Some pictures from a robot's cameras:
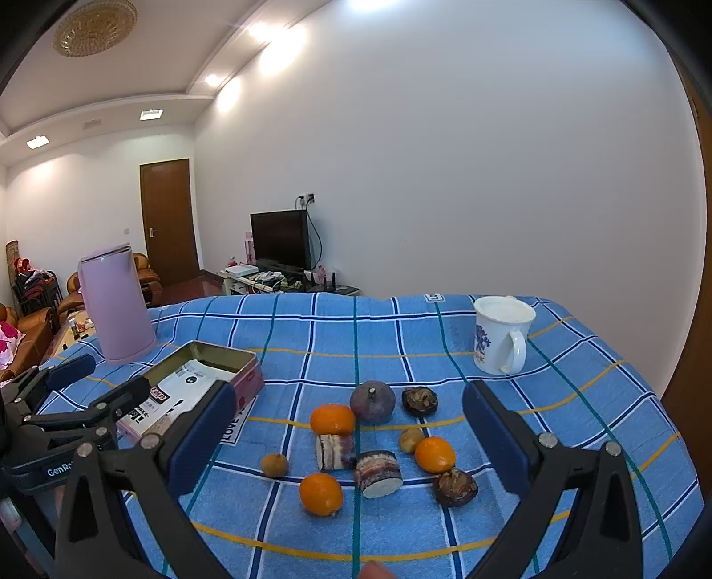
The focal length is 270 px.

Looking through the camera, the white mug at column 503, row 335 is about 0.33 m away.
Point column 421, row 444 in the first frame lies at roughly 0.23 m from the camera.
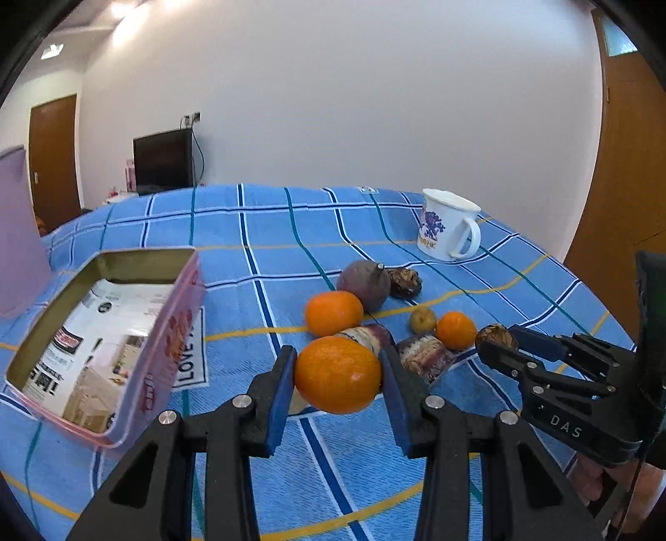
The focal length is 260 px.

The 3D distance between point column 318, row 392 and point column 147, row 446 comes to 0.07 m.
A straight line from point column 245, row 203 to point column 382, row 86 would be 1.14 m long.
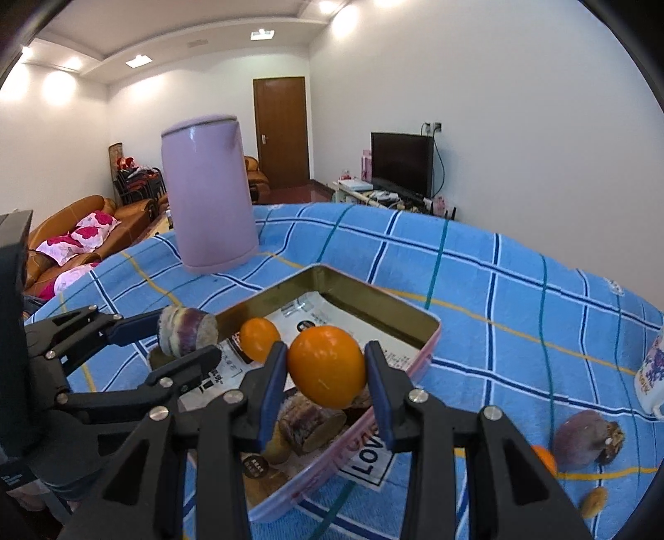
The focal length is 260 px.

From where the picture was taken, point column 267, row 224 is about 0.45 m away.
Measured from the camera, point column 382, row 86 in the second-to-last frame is 0.98 m away.
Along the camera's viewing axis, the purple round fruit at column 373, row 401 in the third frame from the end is 0.28 m out.
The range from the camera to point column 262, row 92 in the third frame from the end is 1.96 m.
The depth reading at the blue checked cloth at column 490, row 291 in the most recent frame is 0.26 m.
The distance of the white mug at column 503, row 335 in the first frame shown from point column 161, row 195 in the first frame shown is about 4.74 m.
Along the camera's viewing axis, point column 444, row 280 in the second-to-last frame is 0.31 m out.
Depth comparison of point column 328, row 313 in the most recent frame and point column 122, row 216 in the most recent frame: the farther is point column 122, row 216 in the most recent frame.
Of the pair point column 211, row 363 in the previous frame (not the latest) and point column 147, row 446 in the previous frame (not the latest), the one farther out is point column 211, row 363 in the previous frame (not the latest).
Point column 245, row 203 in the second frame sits 0.36 m from the camera.
